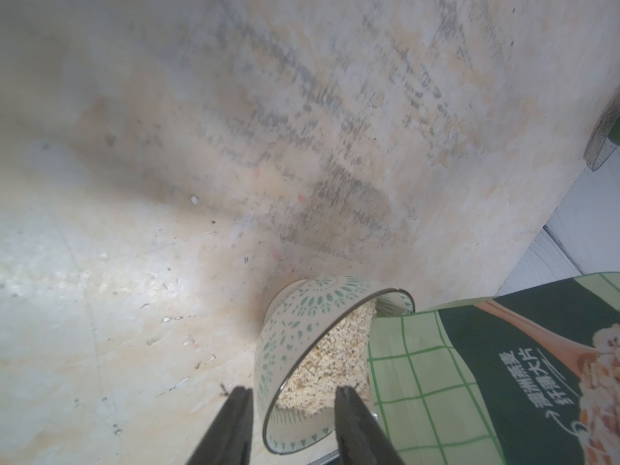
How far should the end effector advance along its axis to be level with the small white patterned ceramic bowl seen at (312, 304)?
Close to 4.3 centimeters.
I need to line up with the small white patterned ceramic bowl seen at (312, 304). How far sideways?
1.4 centimeters right to line up with the small white patterned ceramic bowl seen at (312, 304).
